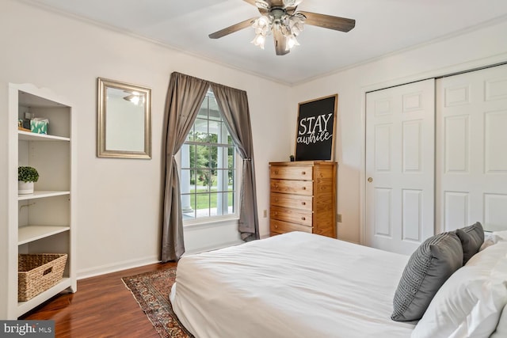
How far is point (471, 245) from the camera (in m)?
1.312
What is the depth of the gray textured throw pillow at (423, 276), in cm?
103.2
